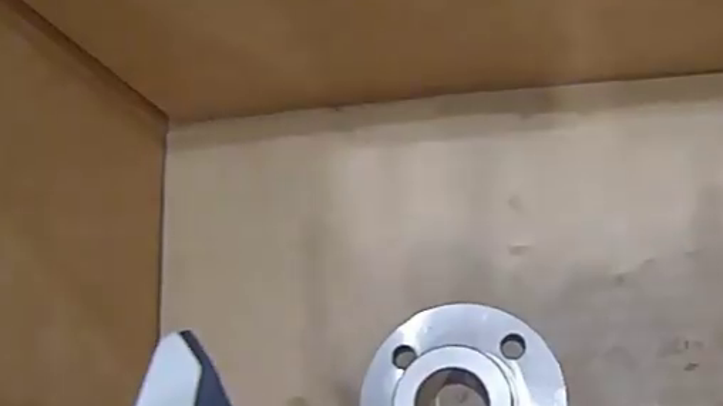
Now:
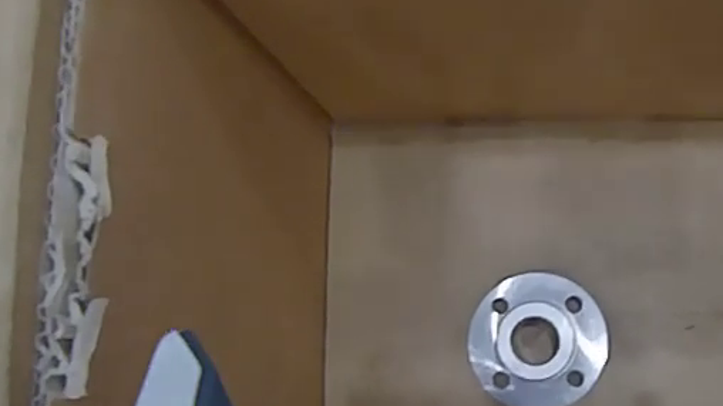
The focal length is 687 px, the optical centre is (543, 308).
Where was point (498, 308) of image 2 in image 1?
[401, 360]
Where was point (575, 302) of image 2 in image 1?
[516, 343]
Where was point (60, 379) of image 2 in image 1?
out of view
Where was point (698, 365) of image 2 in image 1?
out of view
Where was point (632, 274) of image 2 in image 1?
[597, 298]
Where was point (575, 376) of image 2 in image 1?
out of view
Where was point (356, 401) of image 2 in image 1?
out of view
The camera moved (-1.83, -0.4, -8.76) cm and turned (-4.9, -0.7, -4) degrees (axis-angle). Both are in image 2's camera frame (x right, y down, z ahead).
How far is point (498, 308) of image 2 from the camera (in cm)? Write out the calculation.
Match in image 1: (401, 360)
Lens distortion: small
Without the rotation = (401, 360) rotated by (4.9, 0.7, 4) degrees = (409, 291)
Disparity in x = 409 - 498 = -89 px
Pixels from centre = 409 - 543 = -134 px
Depth = (focal length · move right - pixels from centre · move ahead) / disparity = (687 · (-1.83) - (-134) · (-8.76)) / (-89) = (-1257.21 - 1173.84) / (-89) = -2431.05 / (-89) = 27.3 cm
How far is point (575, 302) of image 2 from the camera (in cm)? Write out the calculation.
Match in image 1: (516, 343)
Lens distortion: small
Without the rotation = (516, 343) rotated by (4.9, 0.7, 4) degrees = (524, 283)
Disparity in x = 524 - 575 = -51 px
Pixels from centre = 524 - 543 = -19 px
Depth = (focal length · move right - pixels from centre · move ahead) / disparity = (687 · (-1.83) - (-19) · (-8.76)) / (-51) = (-1257.21 - 166.44) / (-51) = -1423.65 / (-51) = 27.9 cm
